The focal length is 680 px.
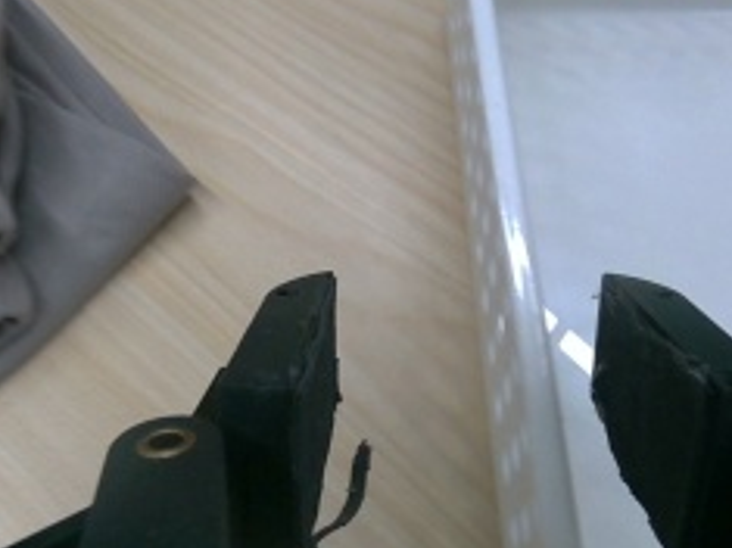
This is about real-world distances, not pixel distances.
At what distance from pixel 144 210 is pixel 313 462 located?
14.8 centimetres

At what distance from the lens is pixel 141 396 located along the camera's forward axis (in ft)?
0.639

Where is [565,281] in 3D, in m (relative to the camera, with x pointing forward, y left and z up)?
(0.211, -0.063, -0.002)

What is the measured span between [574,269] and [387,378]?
70 mm

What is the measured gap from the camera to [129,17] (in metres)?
0.265

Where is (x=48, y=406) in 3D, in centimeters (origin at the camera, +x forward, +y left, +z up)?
(19.4, 8.8, -3.7)

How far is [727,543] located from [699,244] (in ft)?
0.526

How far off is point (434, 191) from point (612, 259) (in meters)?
0.062

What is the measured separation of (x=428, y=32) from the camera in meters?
0.262

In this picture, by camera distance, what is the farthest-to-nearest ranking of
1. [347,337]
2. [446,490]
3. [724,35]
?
[724,35] > [347,337] > [446,490]

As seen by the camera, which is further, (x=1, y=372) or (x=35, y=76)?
(x=35, y=76)

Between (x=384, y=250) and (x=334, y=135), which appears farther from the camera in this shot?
(x=334, y=135)

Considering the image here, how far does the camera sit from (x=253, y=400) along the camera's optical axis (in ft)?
0.234

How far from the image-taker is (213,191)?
0.227 metres

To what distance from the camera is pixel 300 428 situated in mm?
73

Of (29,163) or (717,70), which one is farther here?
(717,70)

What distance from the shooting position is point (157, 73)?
0.251 m

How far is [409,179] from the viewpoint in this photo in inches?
9.03

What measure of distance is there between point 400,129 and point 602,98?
0.075 metres

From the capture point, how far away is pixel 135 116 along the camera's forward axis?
239 millimetres

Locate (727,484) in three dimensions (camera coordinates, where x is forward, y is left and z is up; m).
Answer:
(0.070, -0.039, -0.023)

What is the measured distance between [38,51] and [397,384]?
175 millimetres

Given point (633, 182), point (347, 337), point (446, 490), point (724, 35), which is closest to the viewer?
point (446, 490)
